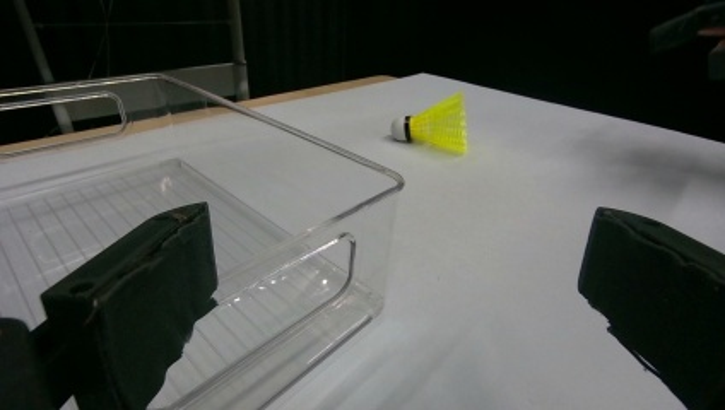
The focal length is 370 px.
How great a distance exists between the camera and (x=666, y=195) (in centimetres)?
34.8

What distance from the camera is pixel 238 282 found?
11.6cm

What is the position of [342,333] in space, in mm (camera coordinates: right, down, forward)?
(-10, 65, 189)

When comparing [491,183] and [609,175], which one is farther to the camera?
[609,175]

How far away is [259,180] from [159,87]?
5.15 inches

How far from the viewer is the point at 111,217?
26.1 cm

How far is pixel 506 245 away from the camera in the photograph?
0.865 ft

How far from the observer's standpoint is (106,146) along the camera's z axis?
1.177 ft

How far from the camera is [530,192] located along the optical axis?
1.098 ft

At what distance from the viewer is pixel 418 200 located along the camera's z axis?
0.31 metres

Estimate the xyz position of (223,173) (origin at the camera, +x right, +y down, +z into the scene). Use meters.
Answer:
(-0.111, -0.026, 0.295)

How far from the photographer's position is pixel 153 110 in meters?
0.31

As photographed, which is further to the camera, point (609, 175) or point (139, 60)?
point (139, 60)

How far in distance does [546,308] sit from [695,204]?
24.3 cm

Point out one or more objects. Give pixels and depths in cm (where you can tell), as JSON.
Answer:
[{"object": "yellow shuttlecock", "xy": [435, 125], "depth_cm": 39.3}, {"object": "clear plastic bin", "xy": [252, 251]}]

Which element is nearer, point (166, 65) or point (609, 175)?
point (609, 175)

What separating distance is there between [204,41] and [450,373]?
2.02m

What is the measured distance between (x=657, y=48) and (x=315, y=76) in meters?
1.89
